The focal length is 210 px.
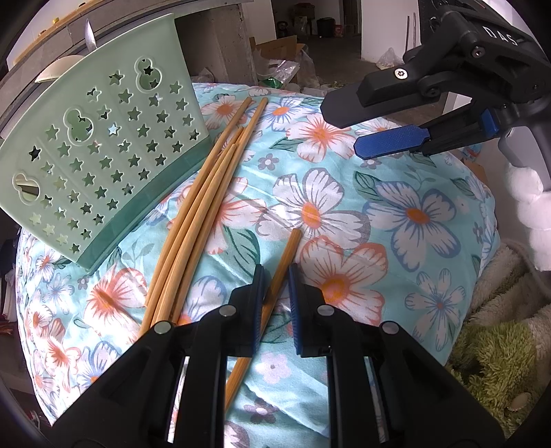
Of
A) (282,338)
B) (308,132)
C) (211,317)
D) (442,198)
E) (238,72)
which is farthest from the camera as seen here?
(238,72)

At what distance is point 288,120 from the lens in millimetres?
202

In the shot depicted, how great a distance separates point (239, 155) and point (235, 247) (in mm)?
88

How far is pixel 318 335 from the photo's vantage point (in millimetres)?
70

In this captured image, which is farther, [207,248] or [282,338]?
[207,248]

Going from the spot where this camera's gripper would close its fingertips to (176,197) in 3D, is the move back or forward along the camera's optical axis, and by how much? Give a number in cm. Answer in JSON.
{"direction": "forward", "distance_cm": 2.9}

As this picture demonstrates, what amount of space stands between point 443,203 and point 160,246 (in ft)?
0.71

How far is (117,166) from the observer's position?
0.12 meters

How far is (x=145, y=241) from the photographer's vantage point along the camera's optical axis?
0.14m

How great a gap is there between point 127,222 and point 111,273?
52mm

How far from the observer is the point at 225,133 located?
19.2cm

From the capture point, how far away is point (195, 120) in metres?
0.16

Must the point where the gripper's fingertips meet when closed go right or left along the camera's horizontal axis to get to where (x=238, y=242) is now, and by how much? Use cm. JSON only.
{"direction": "left", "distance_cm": 2.5}

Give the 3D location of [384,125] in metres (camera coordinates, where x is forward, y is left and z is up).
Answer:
(0.190, -0.115, 0.100)

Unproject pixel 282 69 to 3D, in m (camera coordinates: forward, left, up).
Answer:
(0.694, -0.022, 0.601)

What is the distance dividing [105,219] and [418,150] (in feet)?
0.85

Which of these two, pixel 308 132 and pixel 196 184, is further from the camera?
pixel 308 132

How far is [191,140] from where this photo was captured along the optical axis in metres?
0.17

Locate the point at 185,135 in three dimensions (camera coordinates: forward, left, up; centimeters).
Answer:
(16.3, 8.0, 7.3)

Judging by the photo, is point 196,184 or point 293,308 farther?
point 196,184

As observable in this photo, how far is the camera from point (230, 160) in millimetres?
174

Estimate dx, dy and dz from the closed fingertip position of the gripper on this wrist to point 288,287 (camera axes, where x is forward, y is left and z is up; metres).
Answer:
(-0.016, -0.006, -0.003)

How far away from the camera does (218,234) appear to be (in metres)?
0.14

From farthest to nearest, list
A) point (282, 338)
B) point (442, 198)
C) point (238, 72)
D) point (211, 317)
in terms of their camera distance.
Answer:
point (238, 72) → point (442, 198) → point (282, 338) → point (211, 317)

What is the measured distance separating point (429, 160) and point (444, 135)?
0.160 ft

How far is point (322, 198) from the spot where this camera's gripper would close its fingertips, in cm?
6.1

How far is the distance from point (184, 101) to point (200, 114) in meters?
0.02
